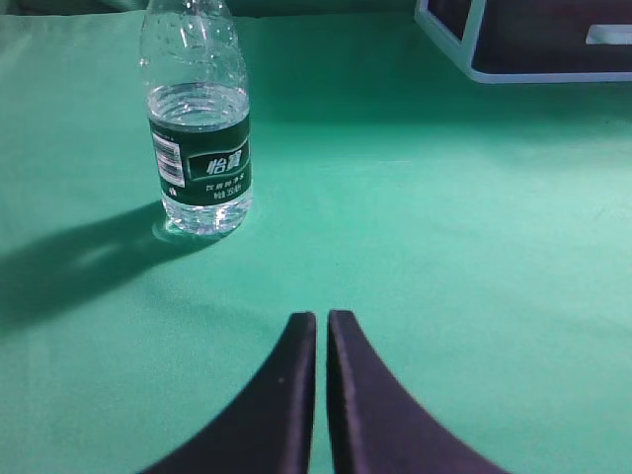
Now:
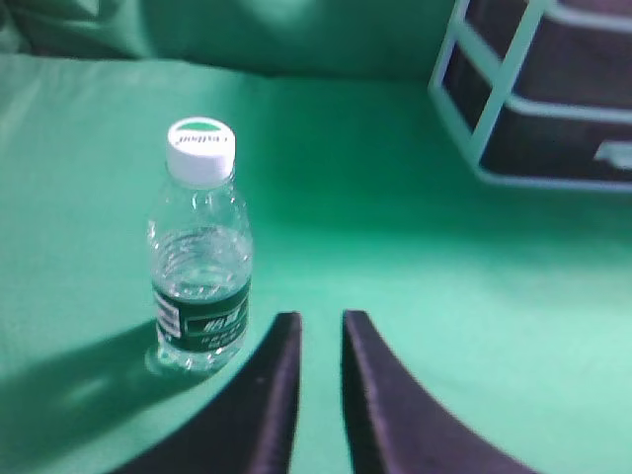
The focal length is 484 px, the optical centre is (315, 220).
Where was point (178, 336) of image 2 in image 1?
[182, 184]
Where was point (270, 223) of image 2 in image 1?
[267, 124]
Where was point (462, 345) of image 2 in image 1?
[471, 202]
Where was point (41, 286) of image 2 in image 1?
[43, 181]
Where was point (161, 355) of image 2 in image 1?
[169, 227]
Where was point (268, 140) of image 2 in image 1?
[258, 64]
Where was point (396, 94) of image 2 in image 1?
[382, 24]
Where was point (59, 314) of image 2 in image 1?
[63, 200]
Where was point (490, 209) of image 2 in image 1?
[487, 102]
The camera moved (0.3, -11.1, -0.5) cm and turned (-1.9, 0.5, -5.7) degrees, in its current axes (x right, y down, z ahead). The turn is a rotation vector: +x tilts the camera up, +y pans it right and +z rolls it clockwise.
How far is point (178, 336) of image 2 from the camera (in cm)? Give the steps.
Match in image 1: (182, 184)
Lens distortion: small
Corrected for the turn = (182, 184) rotated by (1.9, -0.5, 5.7) degrees = (182, 154)
Parallax in y = 154 - 336 = -182 px
Pixels from centre = 154 - 220 = -66 px
Depth = (focal length · move down - pixels from centre · move ahead) / parallax = (484 · (-11.1) - (-66) · (-0.5)) / (-182) = (-5372.4 - 33) / (-182) = -5405.4 / (-182) = 29.7 cm
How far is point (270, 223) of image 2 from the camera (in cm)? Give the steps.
Match in image 1: (267, 124)
Lens distortion: small
Corrected for the turn = (267, 124) rotated by (1.9, -0.5, 5.7) degrees = (273, 103)
Parallax in y = 103 - 223 = -120 px
Pixels from centre = 103 - 220 = -117 px
Depth = (focal length · move down - pixels from centre · move ahead) / parallax = (484 · (-11.1) - (-117) · (-0.5)) / (-120) = (-5372.4 - 58.5) / (-120) = -5430.9 / (-120) = 45.3 cm
